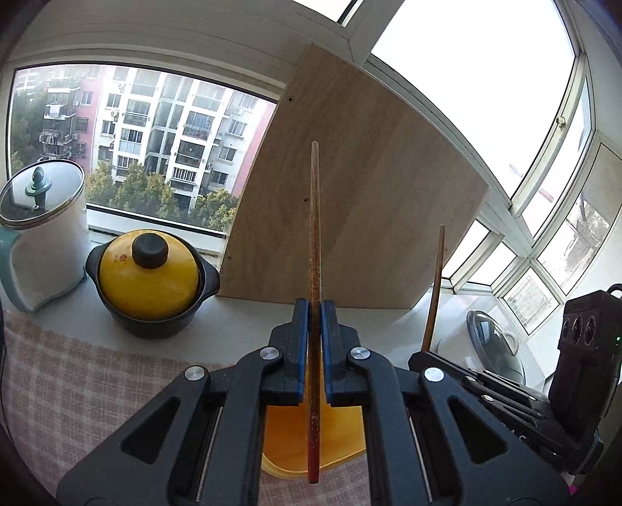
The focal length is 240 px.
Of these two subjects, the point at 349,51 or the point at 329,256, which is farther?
the point at 329,256

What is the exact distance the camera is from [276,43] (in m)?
0.222

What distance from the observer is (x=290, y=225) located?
0.361 m

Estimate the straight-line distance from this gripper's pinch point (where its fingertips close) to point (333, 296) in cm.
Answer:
37.0

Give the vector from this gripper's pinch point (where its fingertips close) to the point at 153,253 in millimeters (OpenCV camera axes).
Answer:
(-187, -26, 108)

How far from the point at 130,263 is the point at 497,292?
185.0cm

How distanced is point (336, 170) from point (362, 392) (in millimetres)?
311

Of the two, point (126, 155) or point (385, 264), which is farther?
point (385, 264)

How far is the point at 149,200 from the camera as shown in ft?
1.244

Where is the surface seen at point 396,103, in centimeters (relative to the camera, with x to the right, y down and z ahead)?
(12.6, -21.2, 29.7)

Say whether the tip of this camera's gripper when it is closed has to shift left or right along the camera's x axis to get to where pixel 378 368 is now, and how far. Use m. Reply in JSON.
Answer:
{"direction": "right", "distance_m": 0.022}

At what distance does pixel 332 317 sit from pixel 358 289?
0.420m

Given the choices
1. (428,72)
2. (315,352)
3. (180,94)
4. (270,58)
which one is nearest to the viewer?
(315,352)

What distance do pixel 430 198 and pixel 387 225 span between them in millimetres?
111

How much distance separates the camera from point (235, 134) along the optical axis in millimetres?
361

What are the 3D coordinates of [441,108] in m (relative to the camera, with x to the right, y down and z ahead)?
(0.291, -0.309, 0.418)

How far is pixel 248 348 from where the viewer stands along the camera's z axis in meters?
0.341

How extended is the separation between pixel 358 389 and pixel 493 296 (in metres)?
1.744

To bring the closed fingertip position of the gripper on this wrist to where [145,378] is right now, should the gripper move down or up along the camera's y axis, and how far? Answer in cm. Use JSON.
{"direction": "down", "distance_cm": 13.5}

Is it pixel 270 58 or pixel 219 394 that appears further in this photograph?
pixel 270 58

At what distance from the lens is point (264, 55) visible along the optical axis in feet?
0.753

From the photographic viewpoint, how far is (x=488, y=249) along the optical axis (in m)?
0.809

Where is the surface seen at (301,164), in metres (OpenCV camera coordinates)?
(-0.015, -0.111, 0.311)

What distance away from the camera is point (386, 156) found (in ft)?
1.130

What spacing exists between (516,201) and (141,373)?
1.213m

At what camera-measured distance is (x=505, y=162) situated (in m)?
0.587

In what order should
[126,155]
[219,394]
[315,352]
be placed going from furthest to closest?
[126,155] > [315,352] > [219,394]
